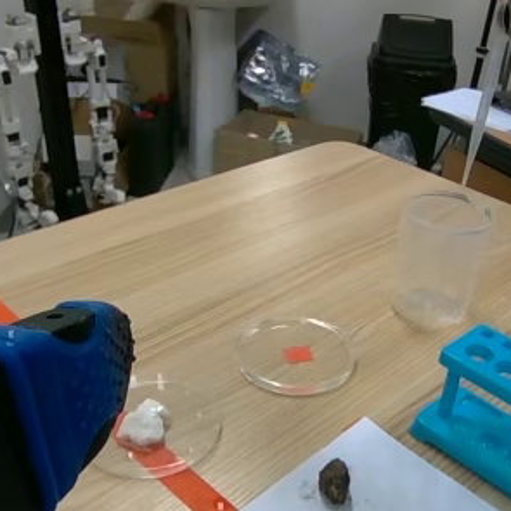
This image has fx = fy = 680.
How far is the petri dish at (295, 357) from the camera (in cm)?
52.8
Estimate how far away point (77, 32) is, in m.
1.765
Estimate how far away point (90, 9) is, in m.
2.418
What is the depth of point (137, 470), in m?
0.419
